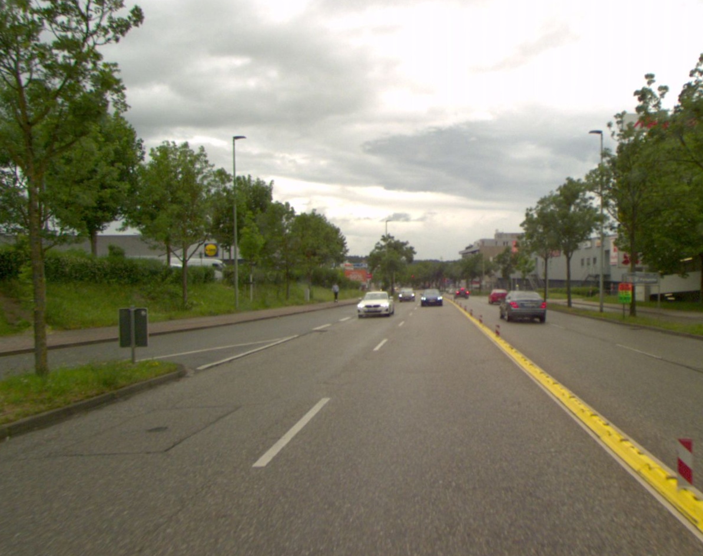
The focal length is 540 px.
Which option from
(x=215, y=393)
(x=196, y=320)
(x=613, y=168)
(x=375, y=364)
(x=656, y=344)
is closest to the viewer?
(x=215, y=393)

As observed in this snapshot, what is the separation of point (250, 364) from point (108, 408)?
4722mm

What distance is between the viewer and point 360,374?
35.2ft

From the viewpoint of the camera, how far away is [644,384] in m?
8.40

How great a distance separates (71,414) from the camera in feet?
25.8

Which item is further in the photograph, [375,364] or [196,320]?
[196,320]

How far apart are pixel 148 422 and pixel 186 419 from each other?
1.56ft

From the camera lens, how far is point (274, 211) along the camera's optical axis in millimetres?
46380

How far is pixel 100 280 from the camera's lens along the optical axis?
89.8 ft

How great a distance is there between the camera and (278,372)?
449 inches

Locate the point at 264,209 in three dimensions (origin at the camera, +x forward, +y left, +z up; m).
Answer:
(54.26, 7.80, 6.50)

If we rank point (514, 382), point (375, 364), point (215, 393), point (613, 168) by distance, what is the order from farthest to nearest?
1. point (613, 168)
2. point (375, 364)
3. point (215, 393)
4. point (514, 382)

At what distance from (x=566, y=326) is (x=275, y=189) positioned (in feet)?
129

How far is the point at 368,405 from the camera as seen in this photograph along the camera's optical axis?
7764mm

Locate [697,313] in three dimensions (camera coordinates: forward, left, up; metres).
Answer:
(30.08, -21.52, -2.15)

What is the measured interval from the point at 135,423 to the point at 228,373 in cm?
403

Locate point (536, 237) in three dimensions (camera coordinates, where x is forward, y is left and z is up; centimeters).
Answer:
(3650, -1331, 289)

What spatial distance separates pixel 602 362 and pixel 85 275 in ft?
75.3

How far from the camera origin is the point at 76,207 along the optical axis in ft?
64.8

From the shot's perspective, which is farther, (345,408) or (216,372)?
(216,372)

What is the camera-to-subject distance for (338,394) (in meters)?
8.70

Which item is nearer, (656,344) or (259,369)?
(259,369)

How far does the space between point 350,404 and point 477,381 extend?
254 centimetres
